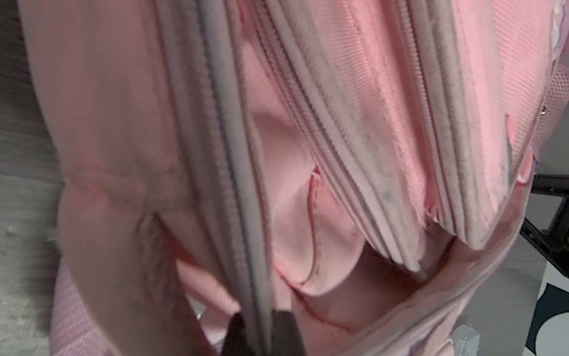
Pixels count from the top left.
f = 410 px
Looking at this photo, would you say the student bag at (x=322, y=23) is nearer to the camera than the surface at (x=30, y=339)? yes
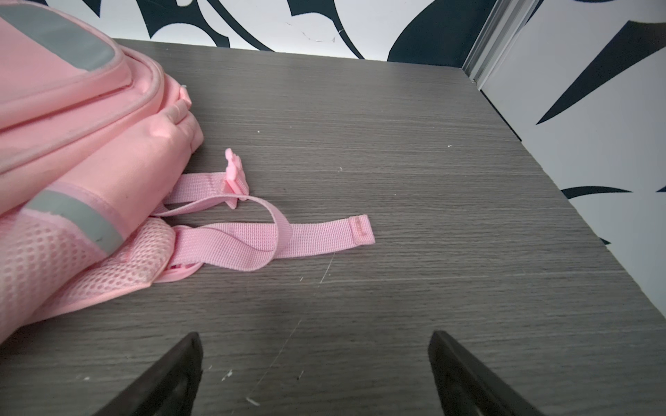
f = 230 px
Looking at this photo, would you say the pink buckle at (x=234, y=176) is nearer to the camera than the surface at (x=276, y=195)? yes
